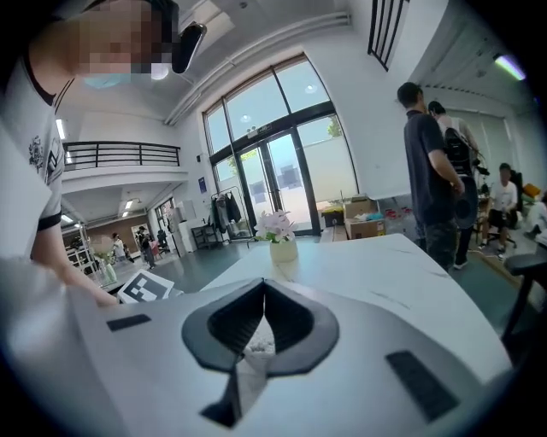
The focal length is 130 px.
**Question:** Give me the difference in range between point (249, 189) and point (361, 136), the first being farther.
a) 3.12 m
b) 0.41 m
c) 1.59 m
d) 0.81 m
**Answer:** c)

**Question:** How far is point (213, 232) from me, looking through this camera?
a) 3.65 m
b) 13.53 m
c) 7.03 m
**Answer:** a)

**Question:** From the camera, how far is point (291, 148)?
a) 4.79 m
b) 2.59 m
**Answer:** b)

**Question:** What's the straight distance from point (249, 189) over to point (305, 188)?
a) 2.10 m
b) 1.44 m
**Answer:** b)

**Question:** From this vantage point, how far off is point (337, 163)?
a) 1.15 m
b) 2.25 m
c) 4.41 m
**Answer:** b)

